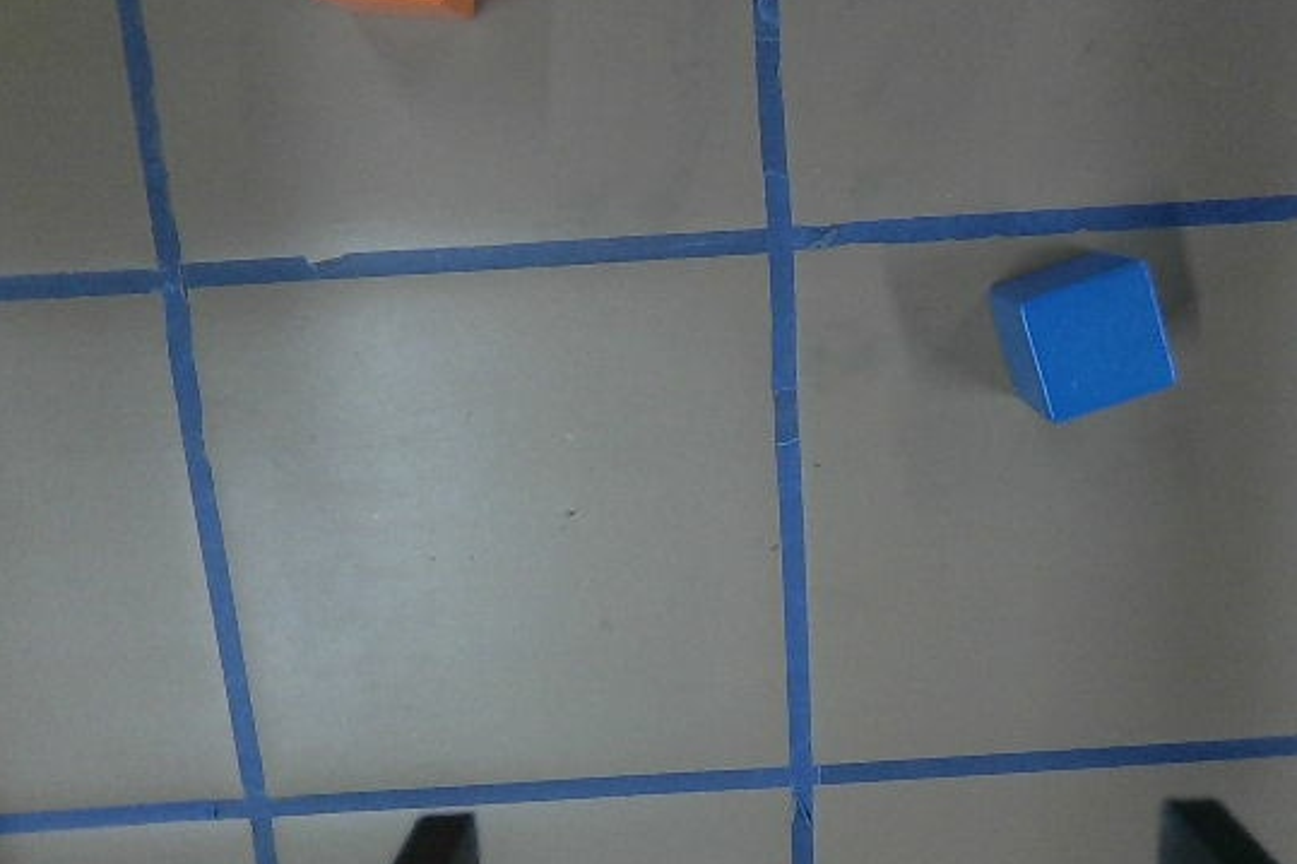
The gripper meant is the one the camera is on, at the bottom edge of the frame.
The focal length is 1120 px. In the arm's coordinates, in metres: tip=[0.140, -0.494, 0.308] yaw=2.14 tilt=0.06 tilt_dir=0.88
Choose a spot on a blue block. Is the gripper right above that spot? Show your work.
Blue block: pixel (1079, 321)
Where the gripper would land: (749, 450)
Error right in the image ≈ 0.120 m
Error up in the image ≈ 0.054 m
Image right, in the arm's axes = (cos(yaw), sin(yaw)) = (cos(2.14), sin(2.14)) = (-0.539, 0.842)
Image up, in the arm's axes = (-sin(yaw), cos(yaw)) = (-0.842, -0.539)
Move = error right * image right + error up * image up = 0.120 * (-0.539, 0.842) + 0.054 * (-0.842, -0.539) = (-0.110, 0.072) m
Target = tip + move = (0.140, -0.494) + (-0.110, 0.072) = (0.030, -0.422) m
Length of the move = sqrt((-0.110)^2 + 0.072^2) = 0.131 m
Lined up (within 0.02 m)? 0.131 >= 0.02, so no
